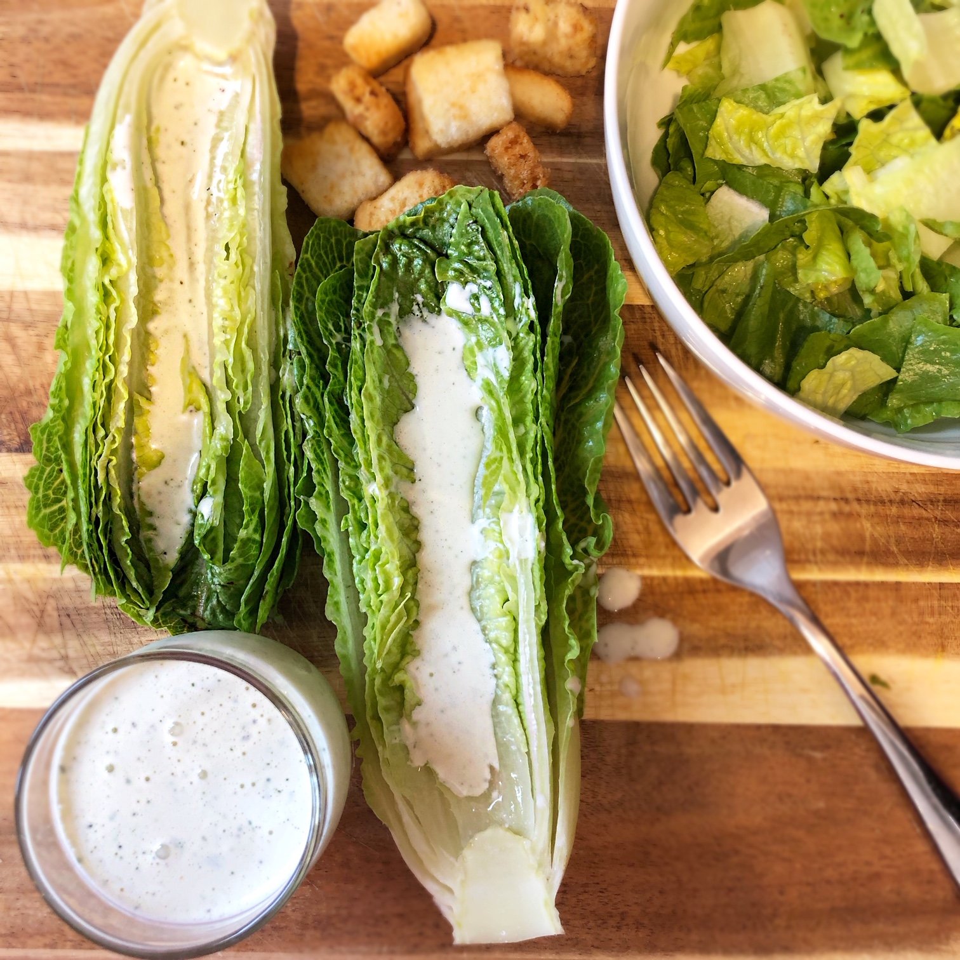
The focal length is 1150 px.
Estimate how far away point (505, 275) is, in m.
0.271
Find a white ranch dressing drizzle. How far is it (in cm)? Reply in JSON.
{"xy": [181, 279], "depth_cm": 29.0}
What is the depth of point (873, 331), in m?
0.271
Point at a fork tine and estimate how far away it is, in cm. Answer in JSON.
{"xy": [682, 434], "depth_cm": 30.5}
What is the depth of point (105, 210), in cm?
28.4
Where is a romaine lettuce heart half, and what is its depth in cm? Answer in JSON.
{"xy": [465, 527], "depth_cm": 27.8}
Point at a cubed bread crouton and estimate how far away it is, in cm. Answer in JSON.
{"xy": [456, 96], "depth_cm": 29.6}
